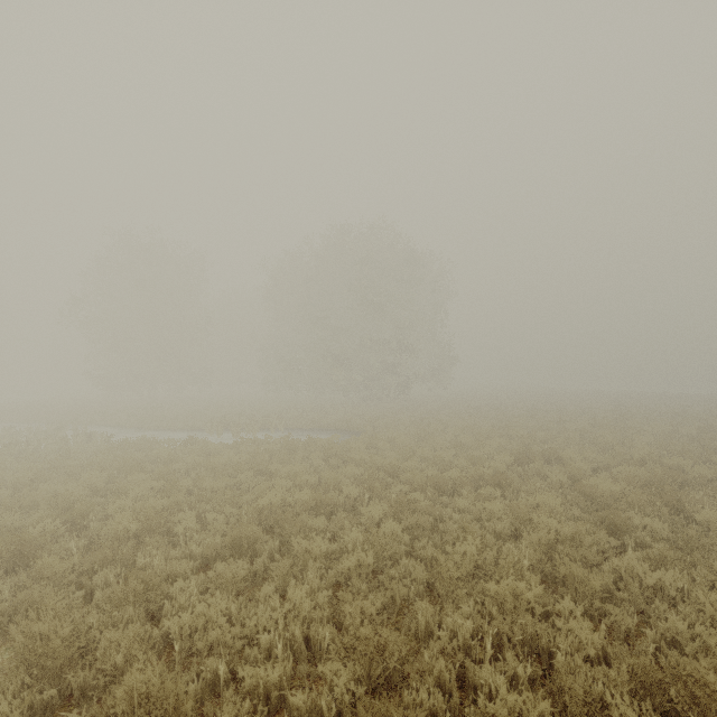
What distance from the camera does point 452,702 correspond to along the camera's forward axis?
337 cm

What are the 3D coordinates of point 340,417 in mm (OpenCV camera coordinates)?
(-1248, 3971, 24203)

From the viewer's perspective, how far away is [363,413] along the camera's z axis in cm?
2317

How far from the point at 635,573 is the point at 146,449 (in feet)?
50.1

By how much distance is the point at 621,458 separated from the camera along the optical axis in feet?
38.6

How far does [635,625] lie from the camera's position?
470 centimetres

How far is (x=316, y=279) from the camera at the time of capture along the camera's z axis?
113ft

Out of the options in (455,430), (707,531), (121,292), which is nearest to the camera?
(707,531)

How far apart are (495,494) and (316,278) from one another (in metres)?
28.1

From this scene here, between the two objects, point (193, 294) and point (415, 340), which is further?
point (193, 294)

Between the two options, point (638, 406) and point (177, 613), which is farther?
point (638, 406)

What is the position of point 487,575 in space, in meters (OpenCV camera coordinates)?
(2.06, 3.45, 5.70)

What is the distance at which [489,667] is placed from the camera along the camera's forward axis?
11.7ft

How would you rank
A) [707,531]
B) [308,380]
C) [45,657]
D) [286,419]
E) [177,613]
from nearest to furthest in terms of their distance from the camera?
[45,657] < [177,613] < [707,531] < [286,419] < [308,380]

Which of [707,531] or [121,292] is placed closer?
[707,531]

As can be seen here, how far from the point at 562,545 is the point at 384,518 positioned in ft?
10.8

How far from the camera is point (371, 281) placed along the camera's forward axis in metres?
30.2

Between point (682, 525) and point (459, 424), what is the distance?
1209 cm

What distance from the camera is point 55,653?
3625 mm

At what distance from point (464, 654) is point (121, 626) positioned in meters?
3.83

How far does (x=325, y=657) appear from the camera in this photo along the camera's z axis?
160 inches

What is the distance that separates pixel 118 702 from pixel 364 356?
31.0 meters
